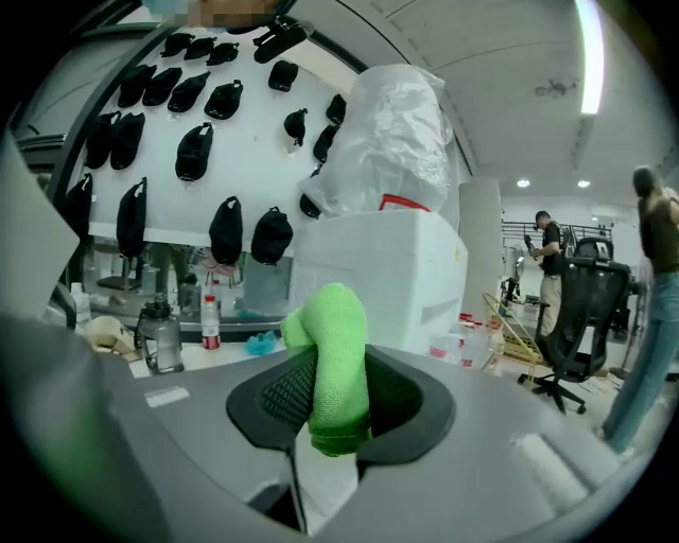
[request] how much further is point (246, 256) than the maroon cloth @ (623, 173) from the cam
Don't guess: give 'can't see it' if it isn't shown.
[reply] can't see it
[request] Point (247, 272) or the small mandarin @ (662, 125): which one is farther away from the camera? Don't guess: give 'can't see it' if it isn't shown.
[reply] can't see it
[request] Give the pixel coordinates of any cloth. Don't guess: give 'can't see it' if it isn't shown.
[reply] (334, 366)
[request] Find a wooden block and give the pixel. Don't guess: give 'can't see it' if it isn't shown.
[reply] can't see it
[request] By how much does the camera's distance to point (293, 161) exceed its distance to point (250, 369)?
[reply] Looks like 0.641 m.
